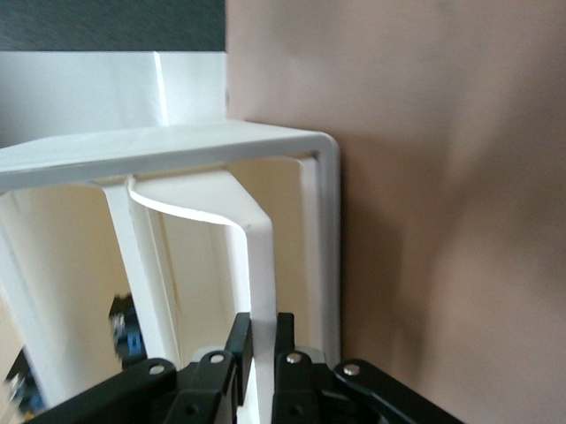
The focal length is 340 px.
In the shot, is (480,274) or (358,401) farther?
(480,274)

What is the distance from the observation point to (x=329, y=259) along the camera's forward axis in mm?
281

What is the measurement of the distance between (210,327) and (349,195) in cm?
18.2

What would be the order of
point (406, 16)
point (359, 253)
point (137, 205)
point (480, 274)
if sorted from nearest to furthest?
point (480, 274), point (406, 16), point (137, 205), point (359, 253)

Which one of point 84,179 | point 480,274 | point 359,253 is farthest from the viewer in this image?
point 359,253

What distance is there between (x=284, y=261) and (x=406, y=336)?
13.6 centimetres

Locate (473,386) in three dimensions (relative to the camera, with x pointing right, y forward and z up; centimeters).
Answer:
(9.2, 16.7, -8.4)

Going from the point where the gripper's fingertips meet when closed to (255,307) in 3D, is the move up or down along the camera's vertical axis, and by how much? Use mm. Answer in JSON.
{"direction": "up", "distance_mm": 22}

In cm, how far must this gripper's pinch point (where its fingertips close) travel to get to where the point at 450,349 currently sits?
9.9

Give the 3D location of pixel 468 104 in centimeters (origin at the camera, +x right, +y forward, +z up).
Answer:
(8.0, 14.9, 4.9)

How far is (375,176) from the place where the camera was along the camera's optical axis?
0.737 ft

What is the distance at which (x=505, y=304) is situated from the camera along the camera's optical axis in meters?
0.14

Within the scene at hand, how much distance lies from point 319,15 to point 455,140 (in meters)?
0.17

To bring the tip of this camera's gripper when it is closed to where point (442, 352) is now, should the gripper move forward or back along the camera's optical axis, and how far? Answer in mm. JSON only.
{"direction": "forward", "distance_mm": 21}

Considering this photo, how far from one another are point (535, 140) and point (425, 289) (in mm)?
98

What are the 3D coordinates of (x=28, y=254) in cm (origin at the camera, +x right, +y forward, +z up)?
(-15.8, 20.8, -2.4)

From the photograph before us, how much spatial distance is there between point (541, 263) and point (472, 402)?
0.283 ft

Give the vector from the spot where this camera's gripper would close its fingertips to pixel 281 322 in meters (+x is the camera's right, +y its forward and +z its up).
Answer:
(0.009, -0.014, 0.015)

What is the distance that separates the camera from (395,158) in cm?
20.2

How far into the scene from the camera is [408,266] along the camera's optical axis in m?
0.20

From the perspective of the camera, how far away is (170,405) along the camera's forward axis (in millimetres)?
106

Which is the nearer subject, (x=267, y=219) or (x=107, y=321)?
(x=267, y=219)

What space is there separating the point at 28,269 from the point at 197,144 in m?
0.13

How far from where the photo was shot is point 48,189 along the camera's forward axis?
0.738ft

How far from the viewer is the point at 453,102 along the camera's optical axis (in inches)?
6.15

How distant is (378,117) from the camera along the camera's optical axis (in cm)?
21.3

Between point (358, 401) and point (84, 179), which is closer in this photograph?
point (358, 401)
